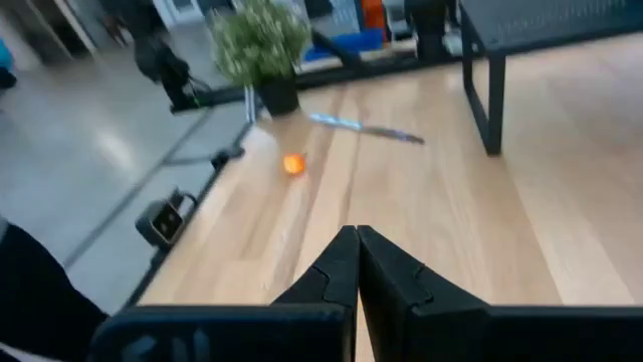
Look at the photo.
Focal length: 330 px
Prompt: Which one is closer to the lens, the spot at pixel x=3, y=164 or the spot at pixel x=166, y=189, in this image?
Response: The spot at pixel x=166, y=189.

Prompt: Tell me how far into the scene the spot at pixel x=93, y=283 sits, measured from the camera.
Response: 1.65 meters.

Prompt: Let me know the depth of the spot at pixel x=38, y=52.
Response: 4.66 meters.

